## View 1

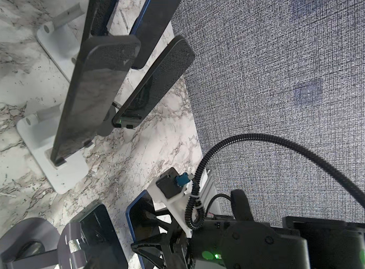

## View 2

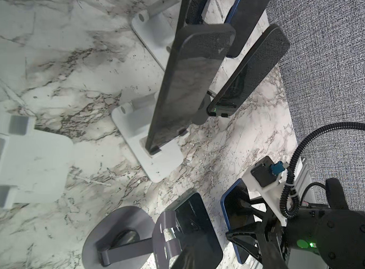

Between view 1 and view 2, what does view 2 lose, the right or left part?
right

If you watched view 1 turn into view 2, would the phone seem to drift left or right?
right

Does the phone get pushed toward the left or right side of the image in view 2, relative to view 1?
right

